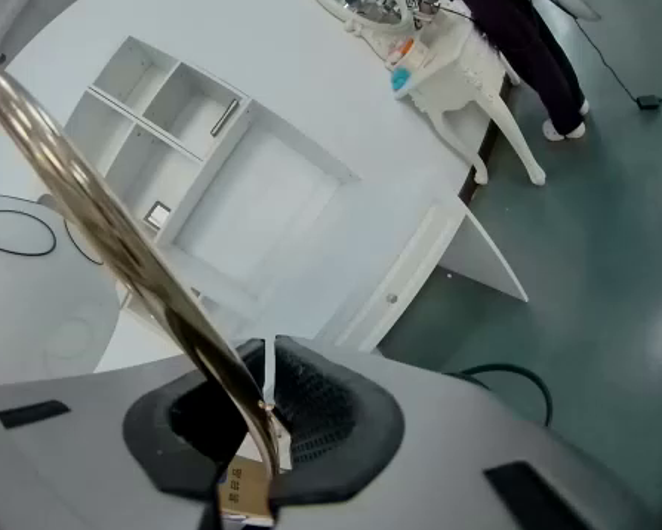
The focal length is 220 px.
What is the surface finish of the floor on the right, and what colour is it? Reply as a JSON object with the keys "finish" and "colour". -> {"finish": "smooth and slightly shiny", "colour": "grey-green"}
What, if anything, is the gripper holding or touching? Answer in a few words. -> Apparently a shiny, gold-toned metal tube
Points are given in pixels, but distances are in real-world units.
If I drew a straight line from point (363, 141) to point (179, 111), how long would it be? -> 894mm
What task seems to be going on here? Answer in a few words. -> Possibly handling a shiny metal pole
